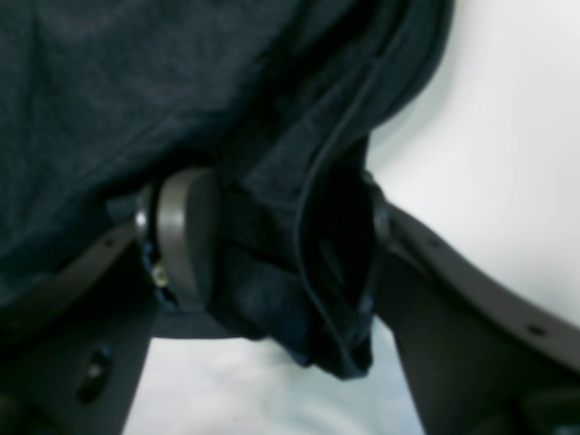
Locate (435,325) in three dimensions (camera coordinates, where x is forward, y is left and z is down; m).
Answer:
(0.071, -0.030, 0.023)

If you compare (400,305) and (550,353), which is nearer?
(550,353)

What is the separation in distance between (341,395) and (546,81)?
152 mm

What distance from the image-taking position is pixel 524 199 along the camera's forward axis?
116 millimetres

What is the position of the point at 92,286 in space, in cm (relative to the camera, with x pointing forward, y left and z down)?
(6.4, 4.0, 1.4)

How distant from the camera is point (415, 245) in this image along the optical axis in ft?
0.26

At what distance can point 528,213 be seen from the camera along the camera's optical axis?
119mm

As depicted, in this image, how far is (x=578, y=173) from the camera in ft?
0.36

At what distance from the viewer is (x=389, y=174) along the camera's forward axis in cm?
11.2

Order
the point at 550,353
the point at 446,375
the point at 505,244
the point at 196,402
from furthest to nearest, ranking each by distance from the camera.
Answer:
the point at 196,402 > the point at 505,244 > the point at 446,375 > the point at 550,353

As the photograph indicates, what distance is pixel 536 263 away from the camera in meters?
0.13

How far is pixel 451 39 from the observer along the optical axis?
0.09m

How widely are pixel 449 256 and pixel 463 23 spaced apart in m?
0.06

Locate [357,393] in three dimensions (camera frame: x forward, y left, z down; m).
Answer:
(0.164, -0.033, 0.087)

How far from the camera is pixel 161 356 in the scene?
156mm

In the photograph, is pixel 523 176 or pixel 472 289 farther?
pixel 523 176

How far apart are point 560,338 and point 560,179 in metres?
0.08

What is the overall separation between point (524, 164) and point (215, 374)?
154 millimetres

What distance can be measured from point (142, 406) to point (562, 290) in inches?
8.04

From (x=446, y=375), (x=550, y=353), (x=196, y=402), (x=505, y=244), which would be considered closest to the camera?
(x=550, y=353)

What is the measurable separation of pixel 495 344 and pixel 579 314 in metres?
0.12

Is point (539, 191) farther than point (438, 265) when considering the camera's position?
Yes

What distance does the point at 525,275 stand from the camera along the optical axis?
13.1 centimetres
